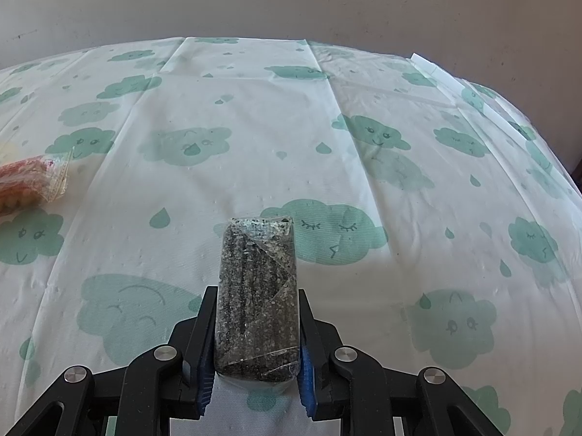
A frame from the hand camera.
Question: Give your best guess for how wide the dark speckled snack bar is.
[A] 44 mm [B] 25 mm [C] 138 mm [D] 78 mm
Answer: B

